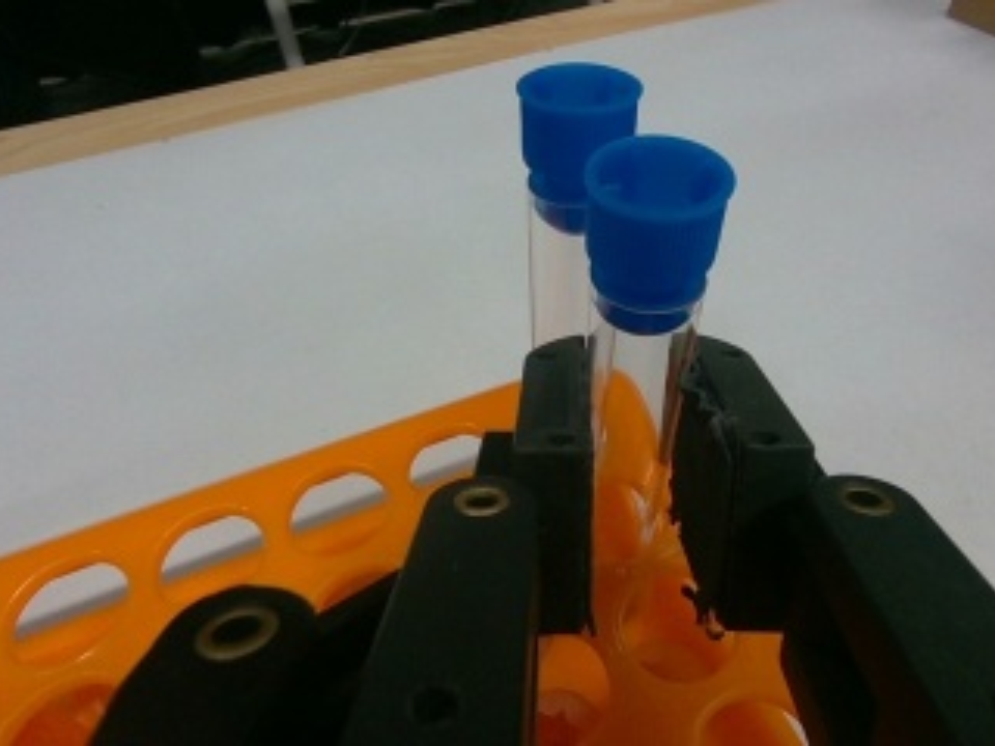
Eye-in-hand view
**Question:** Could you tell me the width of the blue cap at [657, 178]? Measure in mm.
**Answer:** 12 millimetres

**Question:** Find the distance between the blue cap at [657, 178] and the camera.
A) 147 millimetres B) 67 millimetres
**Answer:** B)

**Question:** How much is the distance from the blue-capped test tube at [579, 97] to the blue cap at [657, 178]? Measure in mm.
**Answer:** 18 millimetres

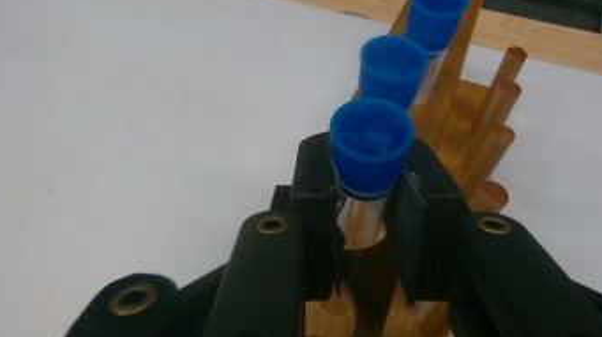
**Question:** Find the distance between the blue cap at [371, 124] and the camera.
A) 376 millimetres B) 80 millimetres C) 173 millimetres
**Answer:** B)

